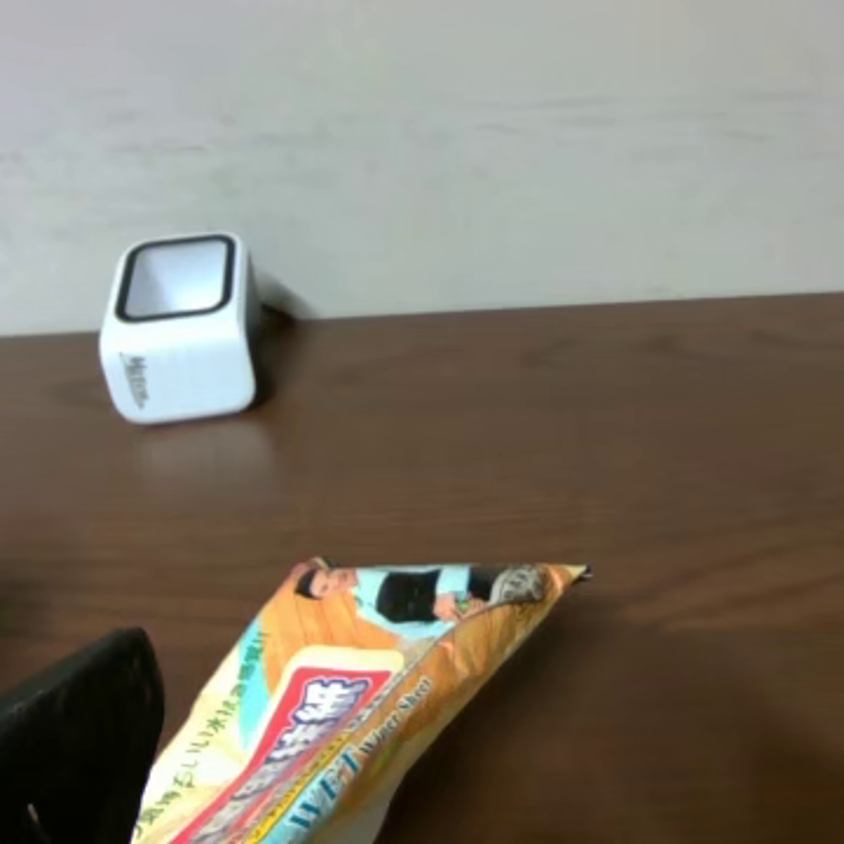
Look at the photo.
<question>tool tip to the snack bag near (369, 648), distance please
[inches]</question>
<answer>6.8 inches</answer>
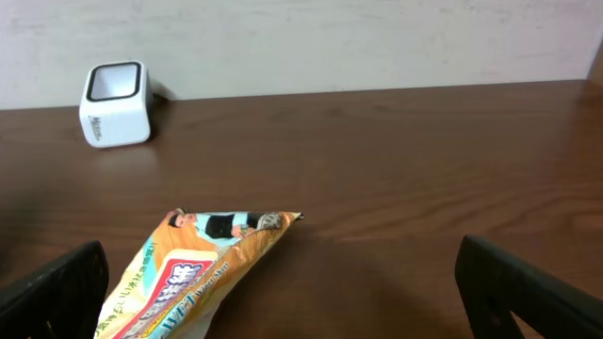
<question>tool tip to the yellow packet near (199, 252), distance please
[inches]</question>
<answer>6.7 inches</answer>
